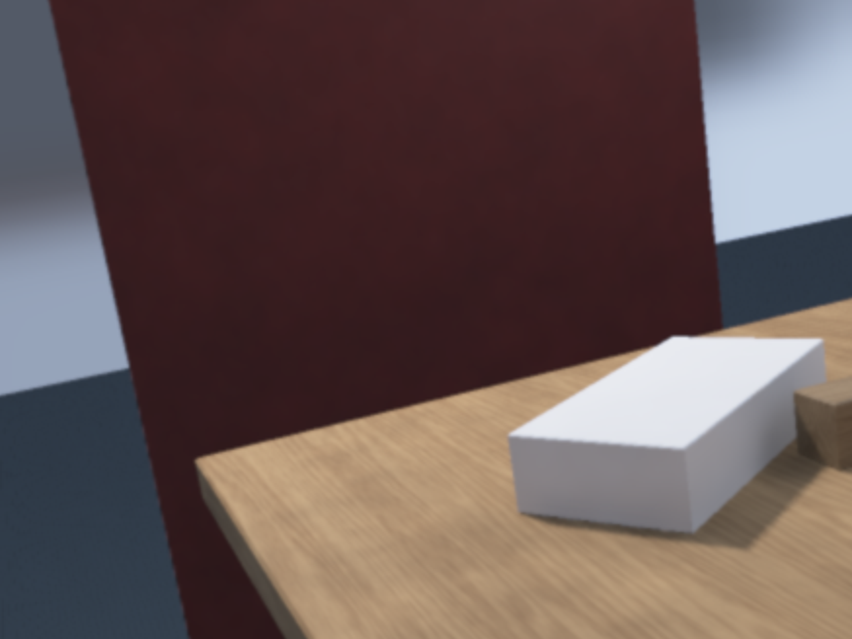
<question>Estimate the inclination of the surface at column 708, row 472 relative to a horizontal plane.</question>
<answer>90°.</answer>
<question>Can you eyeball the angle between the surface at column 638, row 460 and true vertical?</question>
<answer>0°.</answer>
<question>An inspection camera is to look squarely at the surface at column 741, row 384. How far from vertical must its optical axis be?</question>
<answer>0°.</answer>
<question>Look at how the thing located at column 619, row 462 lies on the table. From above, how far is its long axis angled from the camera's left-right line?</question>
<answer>53°.</answer>
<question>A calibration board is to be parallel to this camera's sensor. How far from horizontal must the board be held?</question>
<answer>79°.</answer>
